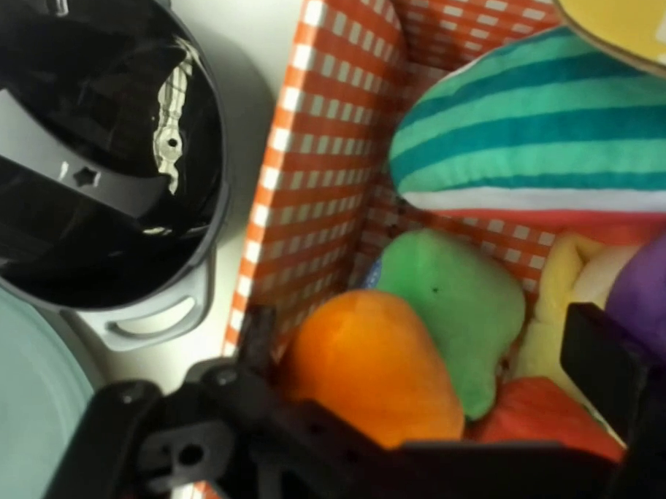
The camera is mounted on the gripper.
<question>How far off is pixel (347, 439) from the orange ball seen at (374, 361) (metres)? A rough figure will do.</question>
<answer>0.05</answer>
<question>Is the orange ball seen at (374, 361) nearer than 0.3 metres to the camera or not? True or false?</question>
<answer>true</answer>
<question>the depth at pixel (310, 341) (metres)? A rough figure will do.</question>
<answer>0.15</answer>
<question>Looking at this photo, is pixel (217, 293) or pixel (347, 439) farther from where the picture was taken?</question>
<answer>pixel (217, 293)</answer>
<question>Verify: pixel (155, 380) has smaller depth from the camera than pixel (496, 311). True or false?</question>
<answer>false</answer>
<question>Pixel (117, 239) is less than 0.11 metres from camera, true? True or false?</question>
<answer>false</answer>
<question>Let me know the depth of pixel (410, 458). In metres, please. A rough figure will do.</question>
<answer>0.08</answer>
